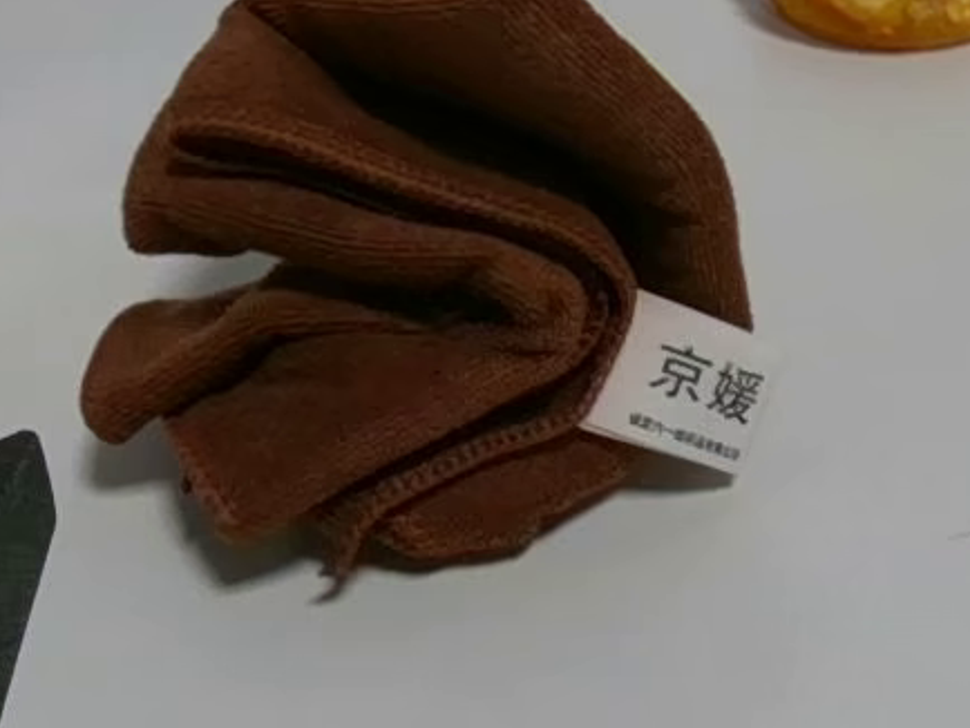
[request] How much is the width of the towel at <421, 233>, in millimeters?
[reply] Roughly 90mm.
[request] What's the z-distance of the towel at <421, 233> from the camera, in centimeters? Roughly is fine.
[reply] Roughly 25cm.
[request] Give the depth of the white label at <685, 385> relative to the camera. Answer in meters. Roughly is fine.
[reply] Roughly 0.26m.
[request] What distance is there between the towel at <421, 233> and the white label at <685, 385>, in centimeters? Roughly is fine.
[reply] Roughly 6cm.
